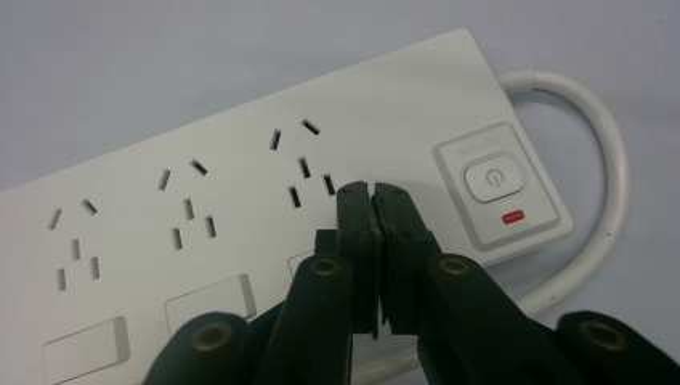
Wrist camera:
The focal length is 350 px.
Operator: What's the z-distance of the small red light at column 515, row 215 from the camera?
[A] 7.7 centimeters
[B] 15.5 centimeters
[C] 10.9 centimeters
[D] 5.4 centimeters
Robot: C
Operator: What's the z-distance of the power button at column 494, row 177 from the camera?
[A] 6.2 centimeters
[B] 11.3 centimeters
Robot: B
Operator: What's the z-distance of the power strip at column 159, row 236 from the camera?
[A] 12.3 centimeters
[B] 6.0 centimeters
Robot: A
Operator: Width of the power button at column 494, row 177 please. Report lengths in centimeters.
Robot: 1.2 centimeters
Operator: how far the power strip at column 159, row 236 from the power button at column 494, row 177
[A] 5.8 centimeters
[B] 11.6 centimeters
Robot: B
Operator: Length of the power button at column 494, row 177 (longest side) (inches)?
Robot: 0.7 inches
